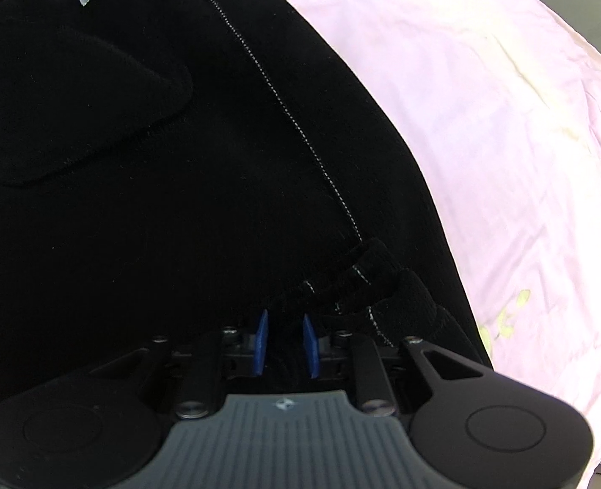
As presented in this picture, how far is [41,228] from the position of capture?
114 mm

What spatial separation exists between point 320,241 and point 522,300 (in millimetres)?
200

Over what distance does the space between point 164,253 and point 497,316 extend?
0.785 feet

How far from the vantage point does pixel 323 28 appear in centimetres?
21.5

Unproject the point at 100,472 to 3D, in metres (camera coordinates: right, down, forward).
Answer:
(-0.032, 0.038, 0.033)

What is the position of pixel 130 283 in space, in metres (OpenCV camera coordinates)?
(-0.078, 0.018, 0.130)

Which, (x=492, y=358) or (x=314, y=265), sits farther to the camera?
(x=492, y=358)

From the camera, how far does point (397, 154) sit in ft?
0.55

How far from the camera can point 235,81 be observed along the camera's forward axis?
158mm

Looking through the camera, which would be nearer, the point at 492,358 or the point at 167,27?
the point at 167,27

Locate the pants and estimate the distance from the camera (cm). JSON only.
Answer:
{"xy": [162, 168], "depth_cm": 14.1}

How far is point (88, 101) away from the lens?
0.411 feet

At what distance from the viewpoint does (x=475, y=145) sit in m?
0.23

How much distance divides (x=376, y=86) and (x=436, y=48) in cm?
11.5

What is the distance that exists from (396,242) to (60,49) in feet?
0.77

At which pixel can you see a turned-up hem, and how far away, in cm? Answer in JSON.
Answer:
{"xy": [374, 270], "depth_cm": 16.5}

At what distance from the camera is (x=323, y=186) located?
0.544 ft

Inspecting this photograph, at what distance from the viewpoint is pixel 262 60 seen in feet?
0.52

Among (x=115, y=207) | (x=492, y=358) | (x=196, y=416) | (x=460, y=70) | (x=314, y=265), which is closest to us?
(x=196, y=416)
